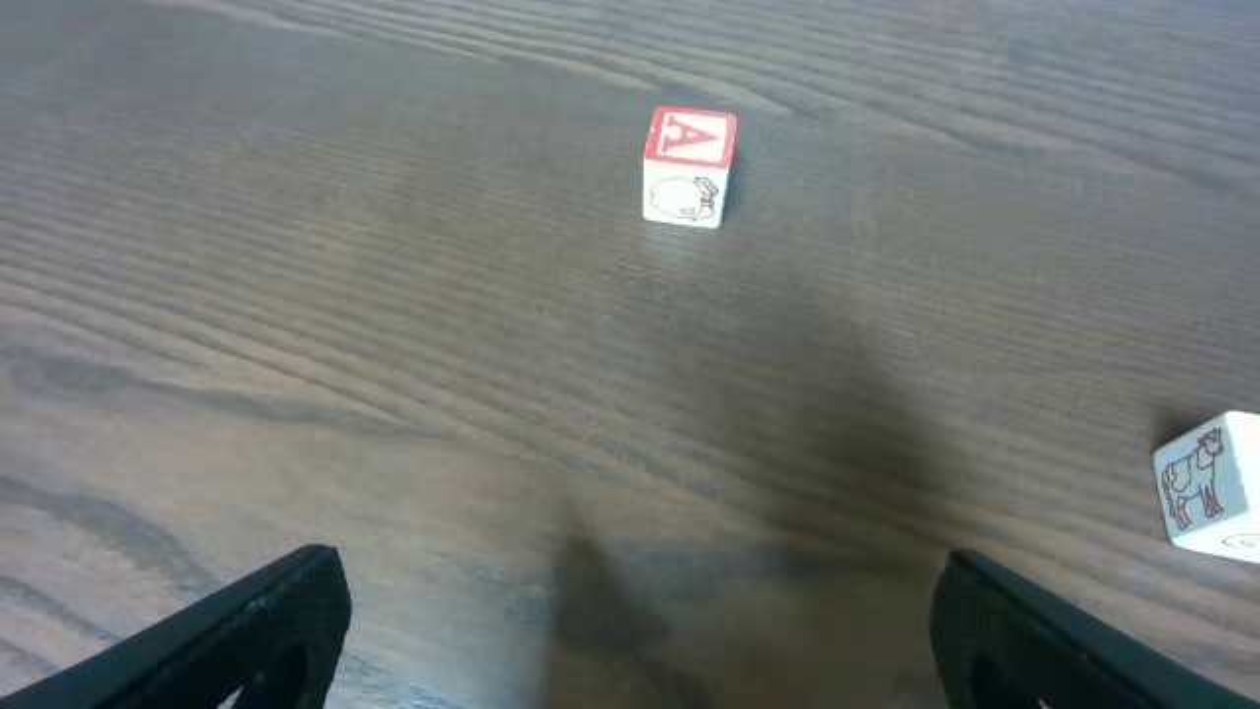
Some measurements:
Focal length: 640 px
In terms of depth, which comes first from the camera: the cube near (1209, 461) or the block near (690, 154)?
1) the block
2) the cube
2)

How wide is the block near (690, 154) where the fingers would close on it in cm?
3 cm

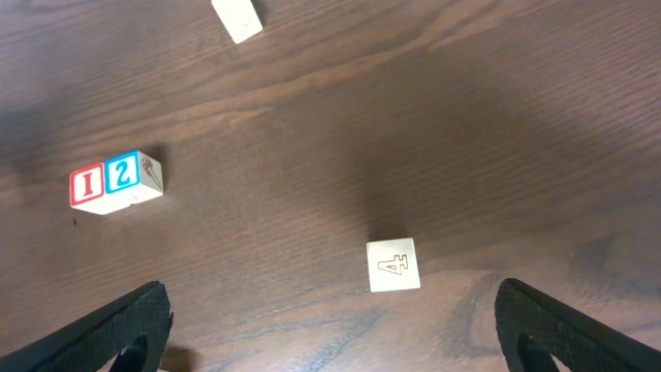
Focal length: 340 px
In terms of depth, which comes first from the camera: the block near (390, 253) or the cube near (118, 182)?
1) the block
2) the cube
1)

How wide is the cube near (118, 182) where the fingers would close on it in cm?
4 cm

